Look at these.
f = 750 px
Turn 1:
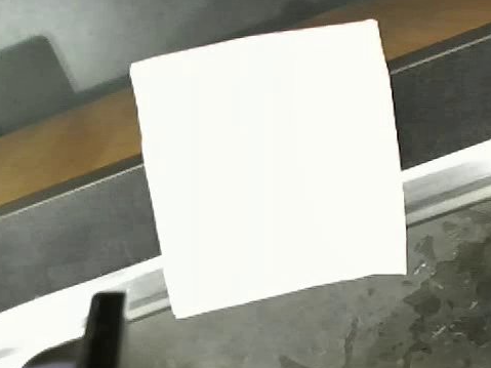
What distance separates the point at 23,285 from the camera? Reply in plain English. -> That's 17.7in.
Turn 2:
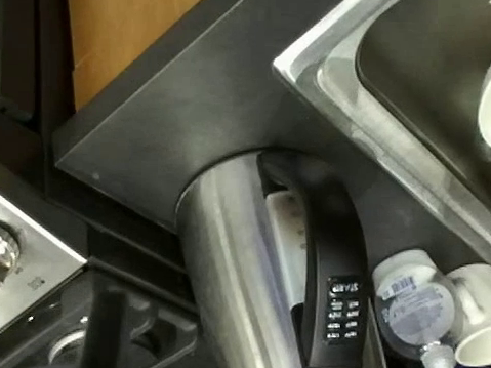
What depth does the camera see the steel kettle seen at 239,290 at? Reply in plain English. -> That's 22.7in.
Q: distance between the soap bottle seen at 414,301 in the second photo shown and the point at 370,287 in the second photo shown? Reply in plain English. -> Somewhere around 10.6in.
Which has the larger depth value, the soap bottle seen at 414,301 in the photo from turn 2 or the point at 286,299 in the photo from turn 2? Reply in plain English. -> The soap bottle seen at 414,301 in the photo from turn 2 is deeper.
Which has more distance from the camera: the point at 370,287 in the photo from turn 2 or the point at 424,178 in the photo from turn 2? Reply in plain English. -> The point at 424,178 in the photo from turn 2 is more distant.
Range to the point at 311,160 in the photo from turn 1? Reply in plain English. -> Looks like 17.1in.
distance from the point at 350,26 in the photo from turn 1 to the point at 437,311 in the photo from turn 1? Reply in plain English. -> Around 10.9in, point to point.
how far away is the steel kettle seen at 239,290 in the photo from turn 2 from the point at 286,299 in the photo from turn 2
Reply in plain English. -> Around 1.7in, point to point.
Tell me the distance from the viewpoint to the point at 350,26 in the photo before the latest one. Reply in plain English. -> That's 17.2in.
